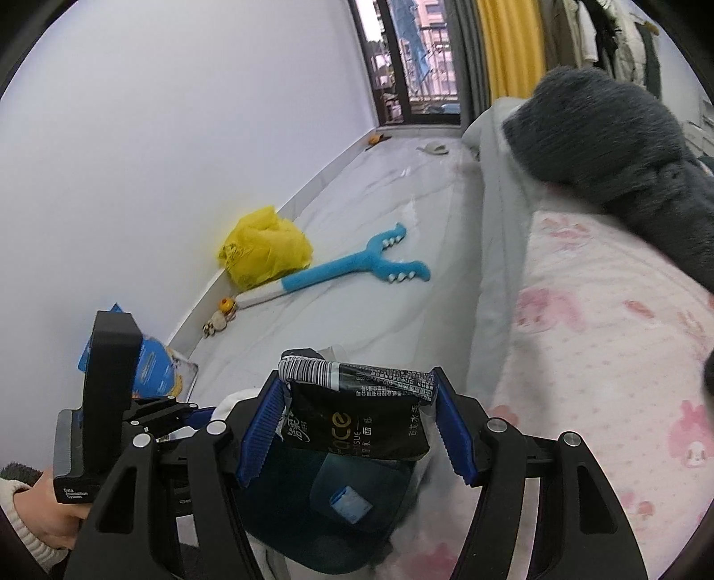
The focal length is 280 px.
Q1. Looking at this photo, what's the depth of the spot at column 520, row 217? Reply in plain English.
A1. The picture puts the spot at column 520, row 217 at a depth of 10.2 inches.

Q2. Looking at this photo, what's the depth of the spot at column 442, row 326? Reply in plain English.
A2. The picture puts the spot at column 442, row 326 at a depth of 26.8 inches.

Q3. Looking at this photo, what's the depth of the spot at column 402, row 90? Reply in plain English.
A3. The picture puts the spot at column 402, row 90 at a depth of 66.8 inches.

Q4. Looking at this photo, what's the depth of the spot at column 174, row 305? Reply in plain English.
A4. The picture puts the spot at column 174, row 305 at a depth of 29.7 inches.

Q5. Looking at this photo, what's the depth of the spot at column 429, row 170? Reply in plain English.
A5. The picture puts the spot at column 429, row 170 at a depth of 52.0 inches.

